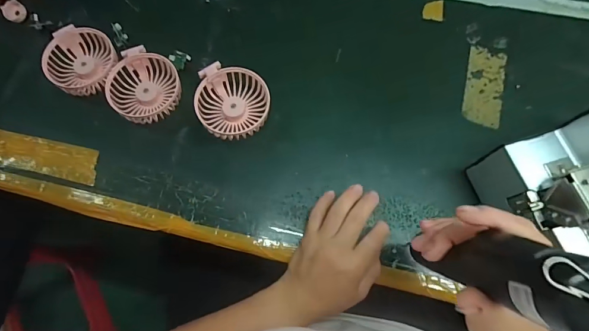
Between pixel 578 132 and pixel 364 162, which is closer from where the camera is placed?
pixel 578 132

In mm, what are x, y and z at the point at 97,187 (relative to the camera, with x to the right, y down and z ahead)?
(-239, 26, 400)

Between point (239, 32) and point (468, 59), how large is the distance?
12.00 inches

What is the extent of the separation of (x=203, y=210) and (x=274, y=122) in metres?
0.138

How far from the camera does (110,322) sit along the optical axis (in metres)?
0.853

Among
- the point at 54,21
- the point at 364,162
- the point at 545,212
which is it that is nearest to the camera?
the point at 545,212

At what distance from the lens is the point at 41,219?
2.014 feet

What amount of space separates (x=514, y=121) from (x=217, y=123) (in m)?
0.363

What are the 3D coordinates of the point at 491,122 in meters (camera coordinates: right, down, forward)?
(0.236, -0.052, 0.449)

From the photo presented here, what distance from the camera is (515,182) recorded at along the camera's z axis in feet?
1.151

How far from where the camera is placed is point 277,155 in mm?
423

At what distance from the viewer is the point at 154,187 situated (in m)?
0.405

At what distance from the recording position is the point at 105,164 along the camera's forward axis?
16.51 inches

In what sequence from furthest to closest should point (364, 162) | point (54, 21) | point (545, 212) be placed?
point (54, 21) → point (364, 162) → point (545, 212)

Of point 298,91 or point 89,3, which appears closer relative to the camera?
point 298,91

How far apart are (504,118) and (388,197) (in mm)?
179

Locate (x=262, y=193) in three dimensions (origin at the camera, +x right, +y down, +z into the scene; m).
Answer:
(-0.040, 0.033, 0.409)

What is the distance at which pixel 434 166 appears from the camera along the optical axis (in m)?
0.434

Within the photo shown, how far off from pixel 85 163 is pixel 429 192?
41.3cm

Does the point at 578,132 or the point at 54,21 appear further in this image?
the point at 54,21

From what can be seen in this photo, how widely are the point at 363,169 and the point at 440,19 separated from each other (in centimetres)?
24.2

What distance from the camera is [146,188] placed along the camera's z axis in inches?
15.90

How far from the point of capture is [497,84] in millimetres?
468
